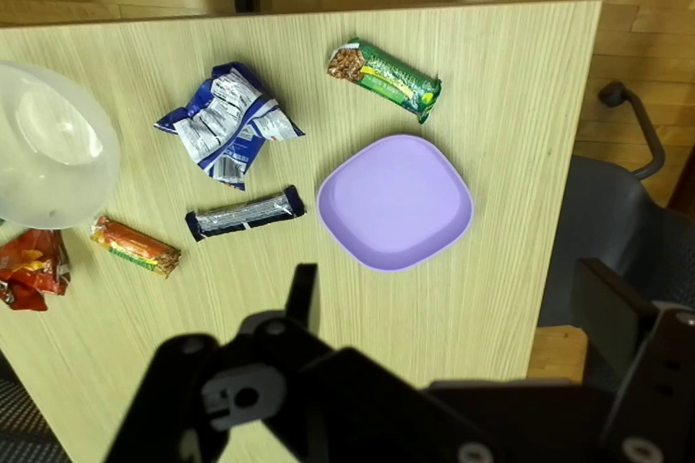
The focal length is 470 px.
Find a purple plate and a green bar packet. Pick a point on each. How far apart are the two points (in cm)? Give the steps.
Purple plate: pixel (394, 203), depth ~ 64.1 cm
Green bar packet: pixel (360, 65), depth ~ 52.2 cm
Offset in the image plane ~ 15.5 cm
Depth offset = 64.1 - 52.2 = 11.9 cm
Straight-line distance = sqrt(offset in the image plane**2 + depth offset**2) = sqrt(15.5**2 + 11.9**2) = 19.5 cm
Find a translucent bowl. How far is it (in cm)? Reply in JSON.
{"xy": [31, 155], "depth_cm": 61.2}
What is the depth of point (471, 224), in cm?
65.8
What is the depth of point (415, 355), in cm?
80.2
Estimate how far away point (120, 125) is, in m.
0.594
